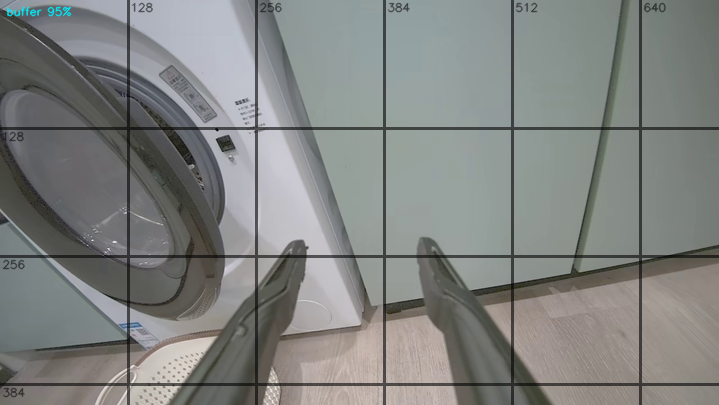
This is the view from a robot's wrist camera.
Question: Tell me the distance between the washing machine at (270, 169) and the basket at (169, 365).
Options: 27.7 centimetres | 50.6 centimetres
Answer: 50.6 centimetres

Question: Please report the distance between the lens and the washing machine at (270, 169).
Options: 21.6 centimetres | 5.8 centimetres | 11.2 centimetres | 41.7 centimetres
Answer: 41.7 centimetres

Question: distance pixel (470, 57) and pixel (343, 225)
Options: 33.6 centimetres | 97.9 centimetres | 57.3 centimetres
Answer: 33.6 centimetres

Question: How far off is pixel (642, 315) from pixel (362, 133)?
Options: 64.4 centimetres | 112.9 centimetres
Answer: 64.4 centimetres

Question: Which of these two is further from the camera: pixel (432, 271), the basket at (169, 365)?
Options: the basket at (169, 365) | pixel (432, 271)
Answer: the basket at (169, 365)

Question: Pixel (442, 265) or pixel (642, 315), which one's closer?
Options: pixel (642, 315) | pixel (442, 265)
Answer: pixel (442, 265)

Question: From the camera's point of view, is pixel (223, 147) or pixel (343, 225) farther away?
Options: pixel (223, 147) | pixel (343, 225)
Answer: pixel (343, 225)

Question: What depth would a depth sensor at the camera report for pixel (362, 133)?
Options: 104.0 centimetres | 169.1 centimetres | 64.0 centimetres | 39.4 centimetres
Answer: 39.4 centimetres

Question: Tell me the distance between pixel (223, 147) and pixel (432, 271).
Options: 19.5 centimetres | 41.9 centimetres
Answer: 41.9 centimetres

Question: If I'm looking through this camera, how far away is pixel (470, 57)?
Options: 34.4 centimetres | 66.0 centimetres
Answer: 34.4 centimetres

